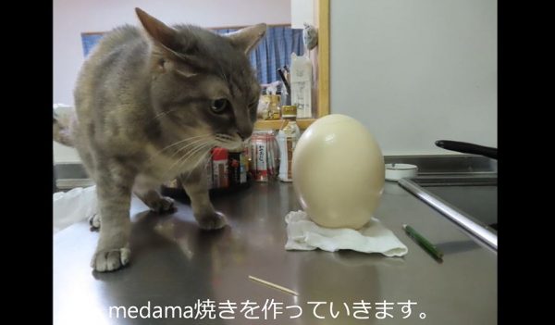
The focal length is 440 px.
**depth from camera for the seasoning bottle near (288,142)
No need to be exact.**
The depth is 881 millimetres.

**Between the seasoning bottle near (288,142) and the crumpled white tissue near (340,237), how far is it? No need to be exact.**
I get 376 millimetres.

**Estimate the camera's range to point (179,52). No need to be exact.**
It's roughly 509 millimetres from the lens.

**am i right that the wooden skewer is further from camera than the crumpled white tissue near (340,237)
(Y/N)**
N

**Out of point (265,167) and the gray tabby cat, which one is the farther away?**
That would be point (265,167).

